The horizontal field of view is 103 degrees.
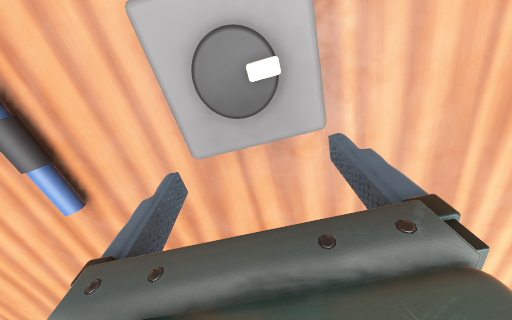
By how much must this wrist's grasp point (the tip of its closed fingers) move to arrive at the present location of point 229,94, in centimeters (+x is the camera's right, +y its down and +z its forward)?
(-1.9, -5.5, 0.6)

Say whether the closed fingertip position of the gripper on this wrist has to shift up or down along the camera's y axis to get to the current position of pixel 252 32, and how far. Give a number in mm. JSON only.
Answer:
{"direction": "up", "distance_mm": 91}

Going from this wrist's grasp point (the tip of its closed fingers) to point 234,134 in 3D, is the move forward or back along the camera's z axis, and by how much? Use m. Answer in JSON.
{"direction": "forward", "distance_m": 0.044}

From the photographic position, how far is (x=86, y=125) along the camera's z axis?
24.4 cm

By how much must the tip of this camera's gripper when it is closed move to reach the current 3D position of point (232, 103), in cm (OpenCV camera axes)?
(-1.7, -4.8, 0.9)

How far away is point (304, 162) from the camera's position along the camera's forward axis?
0.268m

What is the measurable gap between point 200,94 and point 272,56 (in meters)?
0.060

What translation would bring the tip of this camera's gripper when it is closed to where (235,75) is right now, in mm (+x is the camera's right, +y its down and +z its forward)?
(-14, -67, -1)

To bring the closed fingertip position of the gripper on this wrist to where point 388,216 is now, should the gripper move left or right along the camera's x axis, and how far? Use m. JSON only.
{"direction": "right", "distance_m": 0.039}

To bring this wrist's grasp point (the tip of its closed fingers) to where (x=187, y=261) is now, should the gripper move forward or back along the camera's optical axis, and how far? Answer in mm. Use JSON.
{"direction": "back", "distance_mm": 91}

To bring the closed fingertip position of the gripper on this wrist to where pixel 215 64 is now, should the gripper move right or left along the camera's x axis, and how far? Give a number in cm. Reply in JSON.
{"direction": "left", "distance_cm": 2.8}

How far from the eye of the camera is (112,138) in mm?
252

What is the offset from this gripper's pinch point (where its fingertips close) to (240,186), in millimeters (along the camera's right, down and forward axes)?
(-20, 33, 133)

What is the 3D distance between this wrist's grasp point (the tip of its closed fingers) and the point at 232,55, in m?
0.080

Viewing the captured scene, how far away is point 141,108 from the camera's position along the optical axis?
235mm

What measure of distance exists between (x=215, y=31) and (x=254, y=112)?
61 mm

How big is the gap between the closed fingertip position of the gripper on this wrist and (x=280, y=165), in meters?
0.122

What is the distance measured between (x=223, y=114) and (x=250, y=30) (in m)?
0.062

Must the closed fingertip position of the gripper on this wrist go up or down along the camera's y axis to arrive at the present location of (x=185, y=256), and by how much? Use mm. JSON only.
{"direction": "down", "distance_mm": 26}

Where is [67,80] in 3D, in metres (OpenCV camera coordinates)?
(-0.202, -0.085, 0.221)
